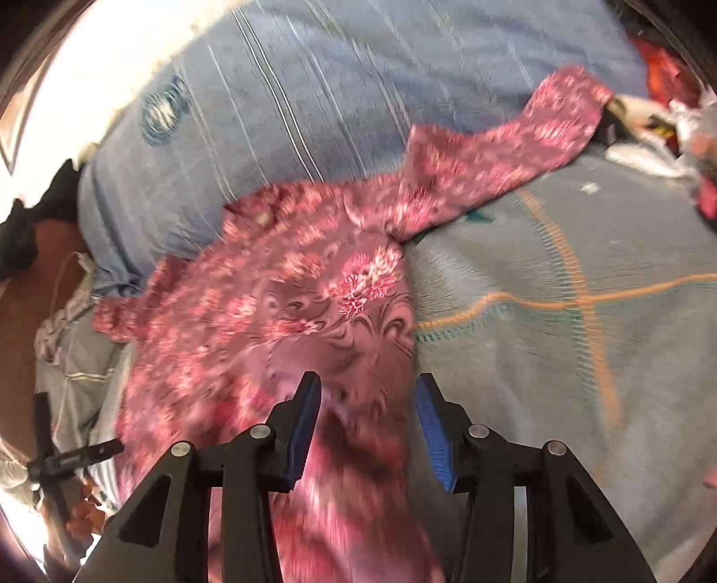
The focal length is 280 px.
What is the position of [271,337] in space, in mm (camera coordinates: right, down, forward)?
(-74, 27, 217)

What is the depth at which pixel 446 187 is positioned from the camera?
0.242 meters

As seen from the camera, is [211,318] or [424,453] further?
[211,318]

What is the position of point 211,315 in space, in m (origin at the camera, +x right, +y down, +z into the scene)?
(-0.175, 0.011, 0.290)

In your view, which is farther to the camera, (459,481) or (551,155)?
(551,155)

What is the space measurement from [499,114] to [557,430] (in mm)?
408

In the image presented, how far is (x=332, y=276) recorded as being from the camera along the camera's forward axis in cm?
23.4

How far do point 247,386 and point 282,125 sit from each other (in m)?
0.364

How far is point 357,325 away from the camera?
0.174 m

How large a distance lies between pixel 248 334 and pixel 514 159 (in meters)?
0.337

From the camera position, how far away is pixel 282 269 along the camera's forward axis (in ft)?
0.936

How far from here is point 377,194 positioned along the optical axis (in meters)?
0.308

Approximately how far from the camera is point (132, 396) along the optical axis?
275mm

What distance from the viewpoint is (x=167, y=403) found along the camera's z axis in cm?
22.4

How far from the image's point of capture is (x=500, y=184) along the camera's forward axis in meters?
0.223

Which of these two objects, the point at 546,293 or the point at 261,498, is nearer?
the point at 261,498
